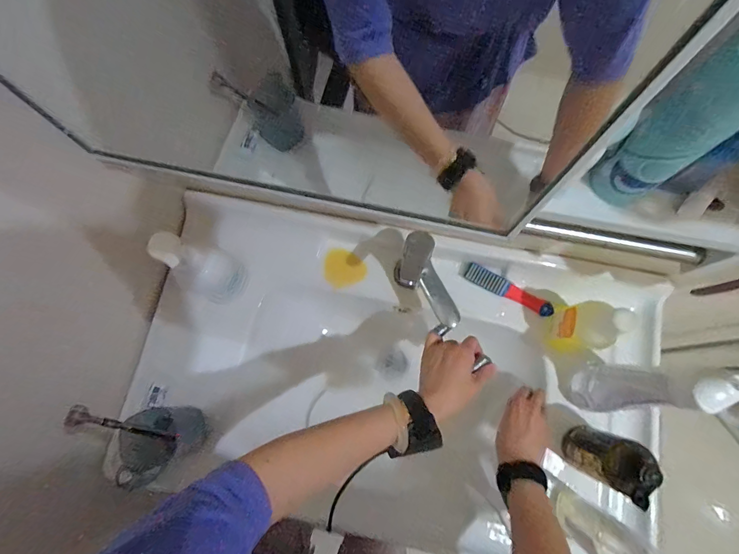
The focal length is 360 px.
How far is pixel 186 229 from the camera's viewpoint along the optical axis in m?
0.61

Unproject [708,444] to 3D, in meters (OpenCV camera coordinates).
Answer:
(1.280, 0.633, 1.348)

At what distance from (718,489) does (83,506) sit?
193.3 centimetres

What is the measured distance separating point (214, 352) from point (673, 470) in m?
1.82

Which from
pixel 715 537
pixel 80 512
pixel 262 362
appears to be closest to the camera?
pixel 80 512

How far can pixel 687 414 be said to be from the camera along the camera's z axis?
139.5 centimetres

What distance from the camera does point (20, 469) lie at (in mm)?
381

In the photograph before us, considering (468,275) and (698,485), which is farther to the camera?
(698,485)

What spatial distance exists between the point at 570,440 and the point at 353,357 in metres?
0.37

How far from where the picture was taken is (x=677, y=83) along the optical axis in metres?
0.22

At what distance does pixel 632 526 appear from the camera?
50.4 cm

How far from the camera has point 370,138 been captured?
735mm

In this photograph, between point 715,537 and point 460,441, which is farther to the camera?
point 715,537

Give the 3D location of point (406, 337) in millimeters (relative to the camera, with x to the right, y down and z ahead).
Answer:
(70, 115, 683)

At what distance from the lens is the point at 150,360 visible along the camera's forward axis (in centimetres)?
55.4

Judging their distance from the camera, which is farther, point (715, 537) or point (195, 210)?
point (715, 537)

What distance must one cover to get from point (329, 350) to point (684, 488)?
1.64m

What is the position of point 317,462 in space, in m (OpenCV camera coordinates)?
(-0.053, 0.190, 0.365)

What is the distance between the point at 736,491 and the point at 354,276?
1.68 metres

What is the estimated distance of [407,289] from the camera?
0.62 metres

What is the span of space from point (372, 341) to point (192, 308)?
31.9 centimetres

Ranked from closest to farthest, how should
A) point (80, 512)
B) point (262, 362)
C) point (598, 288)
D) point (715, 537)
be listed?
1. point (80, 512)
2. point (598, 288)
3. point (262, 362)
4. point (715, 537)

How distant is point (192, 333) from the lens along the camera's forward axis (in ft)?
1.90
